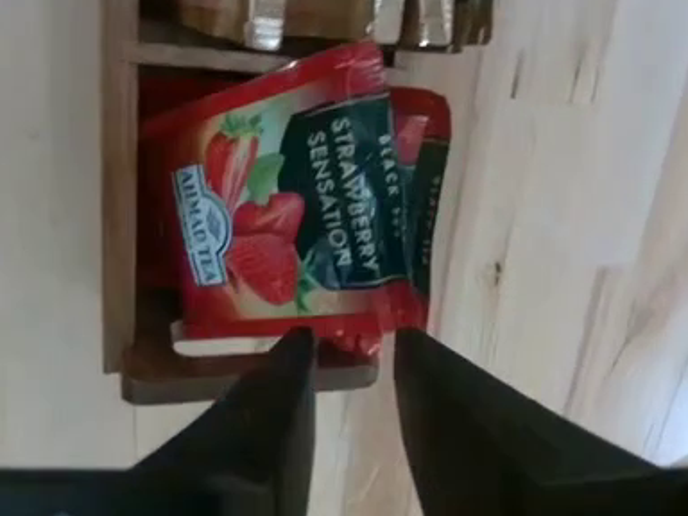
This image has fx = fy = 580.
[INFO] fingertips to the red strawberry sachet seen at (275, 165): 0.045 m
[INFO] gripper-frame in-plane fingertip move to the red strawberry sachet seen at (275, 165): left 0.016 m and up 0.027 m
